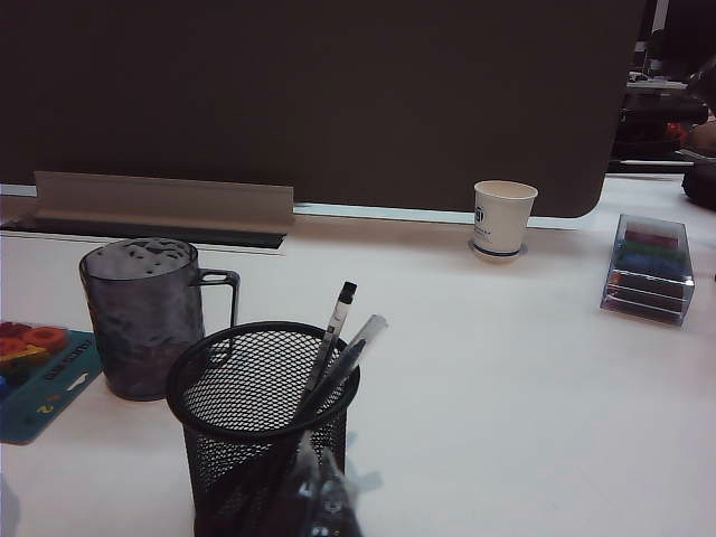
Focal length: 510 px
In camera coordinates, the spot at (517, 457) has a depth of 13.1 in.
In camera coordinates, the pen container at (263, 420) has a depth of 11.6 in.
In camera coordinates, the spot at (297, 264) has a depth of 23.4 in.
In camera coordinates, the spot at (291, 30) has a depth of 25.0 in.
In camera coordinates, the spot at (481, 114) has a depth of 26.0 in.
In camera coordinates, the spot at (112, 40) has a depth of 26.0 in.
